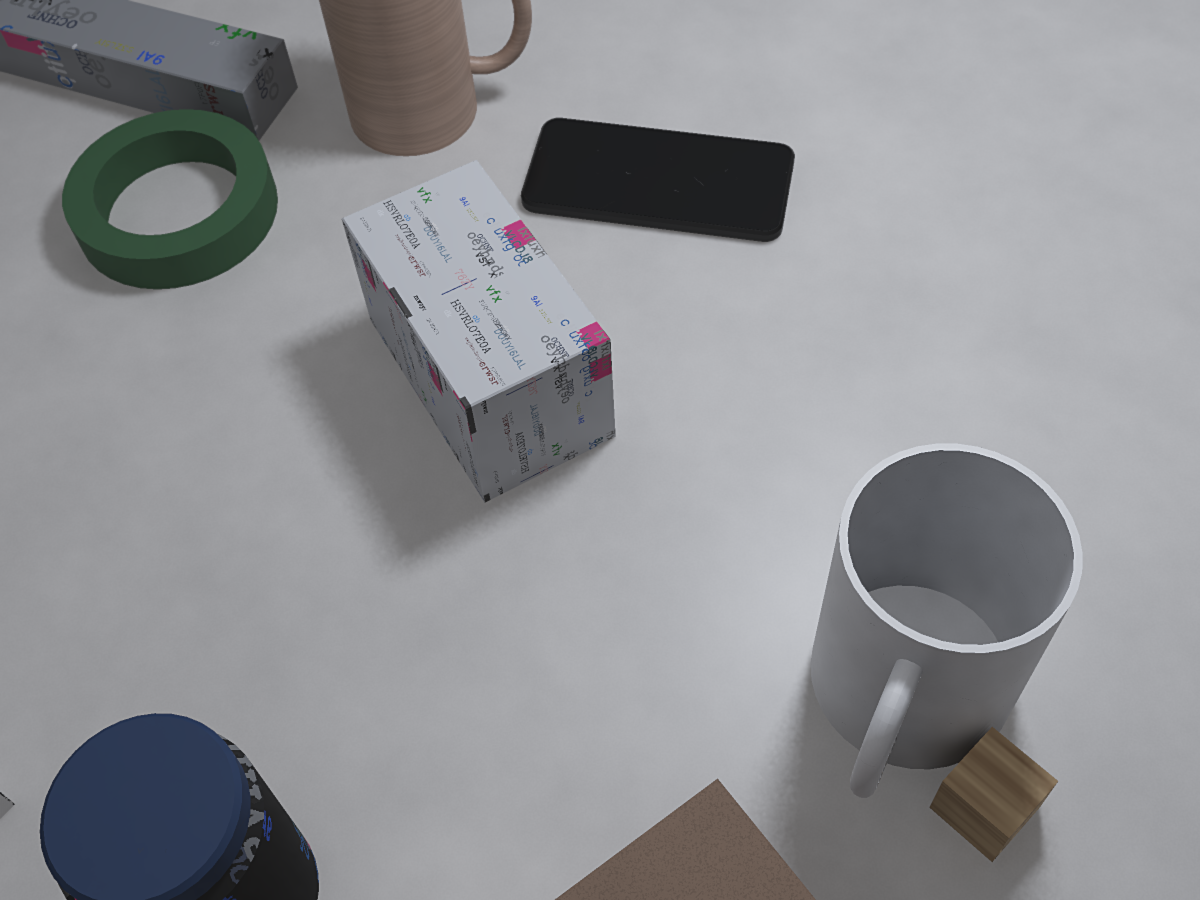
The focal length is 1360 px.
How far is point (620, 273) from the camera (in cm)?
70.8
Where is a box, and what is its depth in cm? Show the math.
Location: (484, 328)
Edge pixels: (404, 192), (570, 458)
Apparent span = √((570 - 404)² + (458 - 192)²) = 314 px
Actual span ≈ 14.7 cm
Depth = focal length · actual span / apparent span = 1360 · 14.7 / 314 = 63.7 cm
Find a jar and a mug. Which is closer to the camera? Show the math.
Jar: at (170, 820), depth ≈ 44.1 cm
Mug: at (946, 581), depth ≈ 58.8 cm
Depths: 44.1 < 58.8
Closer to the camera: jar
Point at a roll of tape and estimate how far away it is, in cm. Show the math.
Location: (185, 246)
Edge pixels: (73, 232), (269, 166)
Apparent span = √((269 - 73)² + (232 - 166)²) = 207 px
Actual span ≈ 10.6 cm
Depth = focal length · actual span / apparent span = 1360 · 10.6 / 207 = 69.6 cm
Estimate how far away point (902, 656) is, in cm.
48.1
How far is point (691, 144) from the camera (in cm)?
74.6
